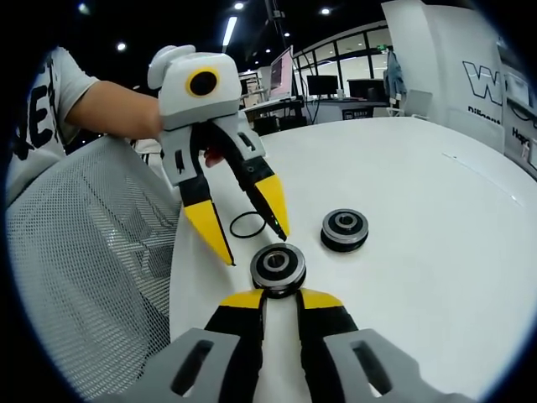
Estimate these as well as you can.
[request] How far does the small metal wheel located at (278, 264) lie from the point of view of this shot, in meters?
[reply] Approx. 0.127 meters
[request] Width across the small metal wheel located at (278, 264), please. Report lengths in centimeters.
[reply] Approx. 4.0 centimeters
